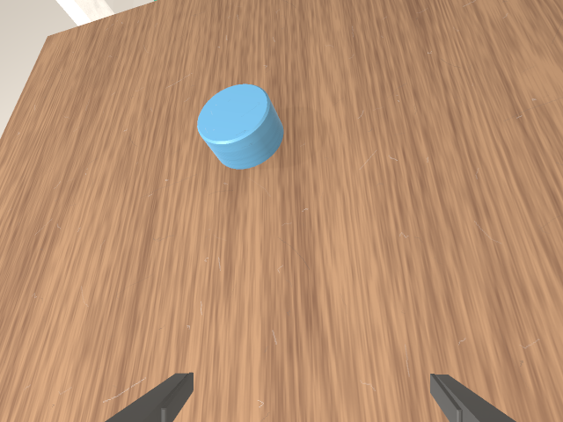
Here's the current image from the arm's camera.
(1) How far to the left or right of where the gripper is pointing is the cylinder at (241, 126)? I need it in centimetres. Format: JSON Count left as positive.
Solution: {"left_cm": 4.2}
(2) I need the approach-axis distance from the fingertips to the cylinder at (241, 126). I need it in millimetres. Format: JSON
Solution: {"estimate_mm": 116}
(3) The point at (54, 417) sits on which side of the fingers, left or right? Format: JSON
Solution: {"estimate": "left"}
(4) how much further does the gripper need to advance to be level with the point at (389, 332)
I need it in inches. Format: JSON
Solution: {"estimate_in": 2.5}
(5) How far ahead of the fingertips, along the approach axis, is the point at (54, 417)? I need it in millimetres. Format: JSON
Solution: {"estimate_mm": 88}
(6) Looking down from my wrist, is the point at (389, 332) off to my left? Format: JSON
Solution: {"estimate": false}
